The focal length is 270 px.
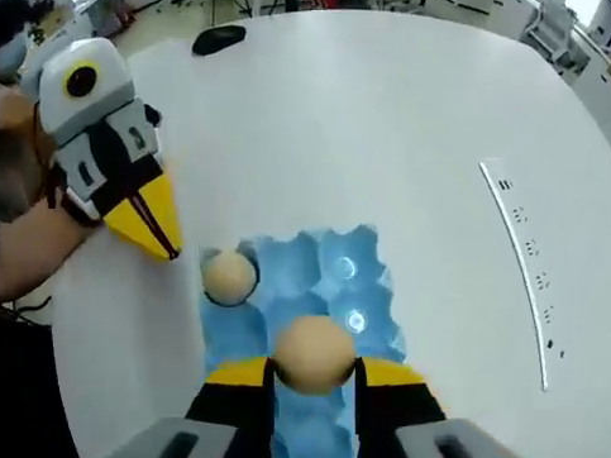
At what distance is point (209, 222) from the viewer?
251 millimetres

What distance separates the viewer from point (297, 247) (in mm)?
215

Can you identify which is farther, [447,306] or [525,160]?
[525,160]

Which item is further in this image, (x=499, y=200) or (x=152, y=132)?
(x=499, y=200)

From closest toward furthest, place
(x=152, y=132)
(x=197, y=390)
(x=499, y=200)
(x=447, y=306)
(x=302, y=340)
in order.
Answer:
(x=302, y=340)
(x=152, y=132)
(x=197, y=390)
(x=447, y=306)
(x=499, y=200)

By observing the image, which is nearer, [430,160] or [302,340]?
[302,340]

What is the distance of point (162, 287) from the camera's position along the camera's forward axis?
0.226 meters

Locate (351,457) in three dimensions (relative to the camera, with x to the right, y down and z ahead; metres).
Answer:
(0.032, 0.169, 0.142)

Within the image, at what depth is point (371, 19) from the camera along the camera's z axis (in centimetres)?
42.8

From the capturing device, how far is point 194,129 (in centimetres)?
30.1

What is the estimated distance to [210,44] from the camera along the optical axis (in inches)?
14.40

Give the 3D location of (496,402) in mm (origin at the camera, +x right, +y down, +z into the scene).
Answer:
(189, 173, 171)

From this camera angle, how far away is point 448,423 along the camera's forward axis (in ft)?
0.161

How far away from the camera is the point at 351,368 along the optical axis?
0.100 m

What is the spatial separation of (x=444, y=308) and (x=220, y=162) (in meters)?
0.273

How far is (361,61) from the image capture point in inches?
13.88

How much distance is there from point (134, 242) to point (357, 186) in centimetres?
20.6

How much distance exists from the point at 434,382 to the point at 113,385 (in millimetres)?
314

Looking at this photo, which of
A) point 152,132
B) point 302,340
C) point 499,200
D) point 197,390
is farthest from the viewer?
point 499,200

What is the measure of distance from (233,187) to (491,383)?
331 millimetres

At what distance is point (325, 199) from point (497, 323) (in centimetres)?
21.8

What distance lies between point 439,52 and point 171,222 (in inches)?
20.78

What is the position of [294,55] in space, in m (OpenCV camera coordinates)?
(-0.021, -0.278, 0.361)
